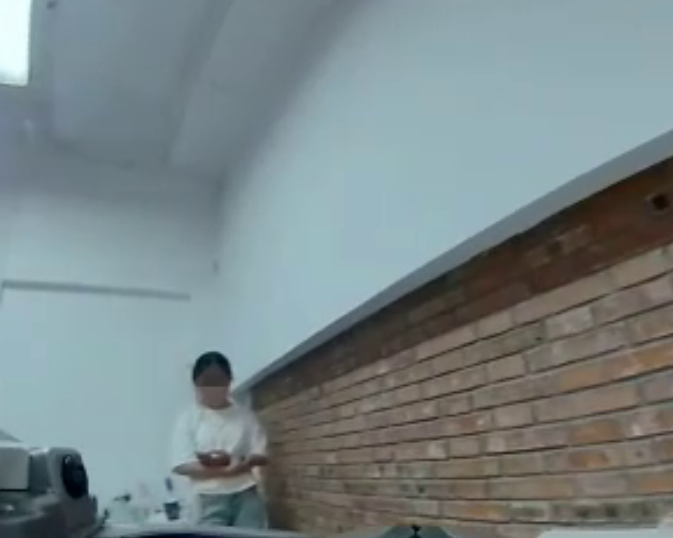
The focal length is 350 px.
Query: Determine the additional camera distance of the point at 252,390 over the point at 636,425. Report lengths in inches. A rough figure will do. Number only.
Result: 66
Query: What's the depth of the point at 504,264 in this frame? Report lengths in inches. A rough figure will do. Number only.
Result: 31
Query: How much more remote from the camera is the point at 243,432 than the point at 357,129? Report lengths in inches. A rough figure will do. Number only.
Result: 14
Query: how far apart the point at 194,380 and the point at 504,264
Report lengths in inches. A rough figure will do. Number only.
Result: 58
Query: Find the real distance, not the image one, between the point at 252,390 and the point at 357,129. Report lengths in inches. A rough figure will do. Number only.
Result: 64
